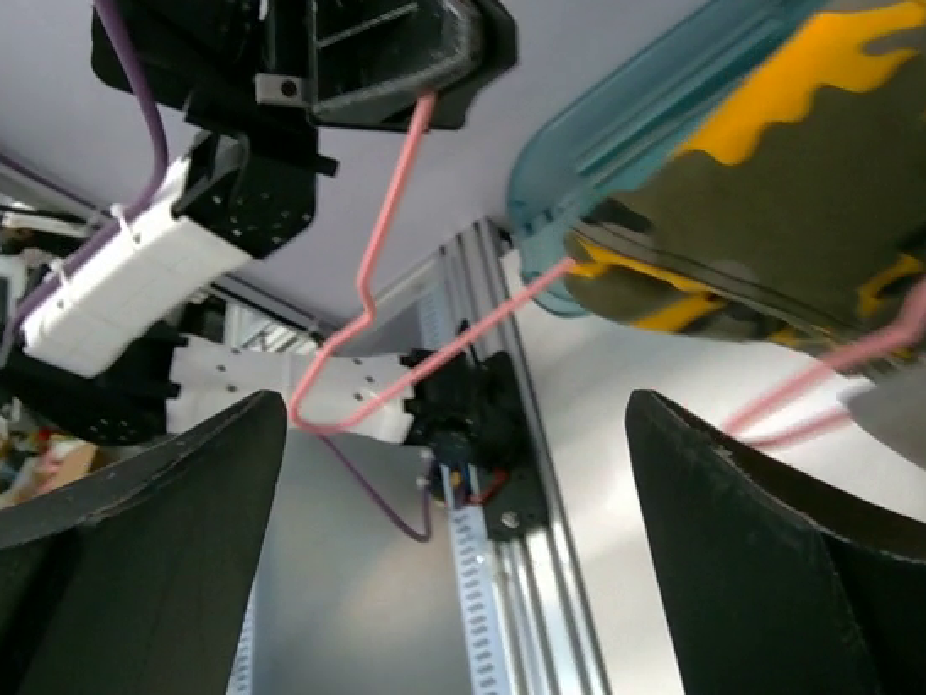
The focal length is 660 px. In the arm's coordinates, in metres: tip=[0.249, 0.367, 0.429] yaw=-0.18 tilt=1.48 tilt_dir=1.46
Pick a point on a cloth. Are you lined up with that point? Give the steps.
Cloth: pixel (837, 176)
Going straight down, the gripper lands at: (876, 619)
Gap right in the image ≈ 0.082 m, after correcting for the viewing angle (in raw pixels, the point is left of the landing spot)
Gap up in the image ≈ 0.112 m
Image right, in the arm's axes = (cos(yaw), sin(yaw)) = (cos(-0.18), sin(-0.18)) = (0.984, -0.179)
Image up, in the arm's axes = (-sin(yaw), cos(yaw)) = (0.179, 0.984)
Move = gap right × image right + gap up × image up = 0.082 × (0.984, -0.179) + 0.112 × (0.179, 0.984) = (0.101, 0.096) m
Target = tip + move = (0.249, 0.367) + (0.101, 0.096) = (0.350, 0.463) m
Distance to move = √(0.101² + 0.096²) = 0.139 m
Lined up (within 0.02 m)? 0.139 ≥ 0.02, so no
